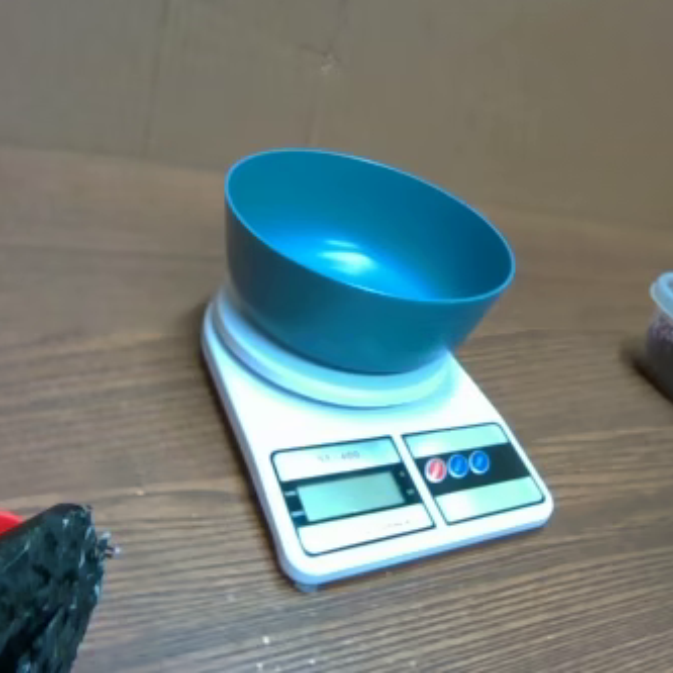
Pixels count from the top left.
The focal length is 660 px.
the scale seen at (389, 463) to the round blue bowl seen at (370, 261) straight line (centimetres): 16.2
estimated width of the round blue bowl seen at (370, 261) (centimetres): 13.3
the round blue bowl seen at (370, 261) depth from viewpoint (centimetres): 44.6
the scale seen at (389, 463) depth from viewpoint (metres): 0.328
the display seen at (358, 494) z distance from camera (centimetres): 30.7
